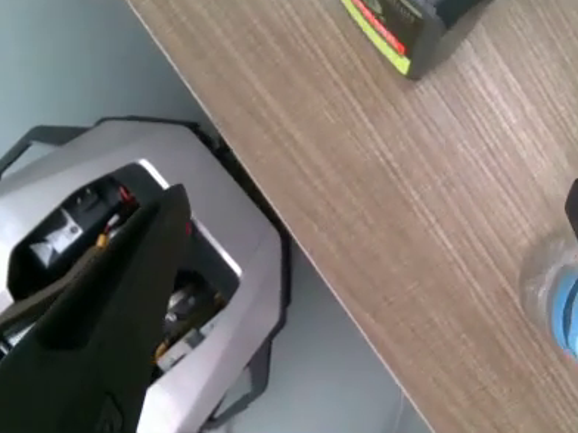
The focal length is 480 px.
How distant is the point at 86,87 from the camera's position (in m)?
1.033

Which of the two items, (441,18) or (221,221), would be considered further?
(221,221)

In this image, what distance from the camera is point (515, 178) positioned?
0.222 m

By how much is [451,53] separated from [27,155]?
81.2 cm

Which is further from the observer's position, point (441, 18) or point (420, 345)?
point (420, 345)

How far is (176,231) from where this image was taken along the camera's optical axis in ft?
0.387

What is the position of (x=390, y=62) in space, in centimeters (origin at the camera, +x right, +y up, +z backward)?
(4.9, 7.4, -22.9)

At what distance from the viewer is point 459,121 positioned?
0.225 metres

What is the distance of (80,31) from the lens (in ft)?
3.367

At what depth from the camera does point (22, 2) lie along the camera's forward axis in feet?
3.405

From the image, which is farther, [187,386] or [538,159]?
[187,386]

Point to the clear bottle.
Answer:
[562,298]

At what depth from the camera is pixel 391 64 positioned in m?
0.229

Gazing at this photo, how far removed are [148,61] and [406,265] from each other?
2.994 ft

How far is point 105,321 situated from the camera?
0.276 feet

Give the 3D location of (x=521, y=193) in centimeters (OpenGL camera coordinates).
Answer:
(11.2, 1.1, -22.2)

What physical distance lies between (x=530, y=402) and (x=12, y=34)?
3.808 feet

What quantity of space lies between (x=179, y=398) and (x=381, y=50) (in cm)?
75.1
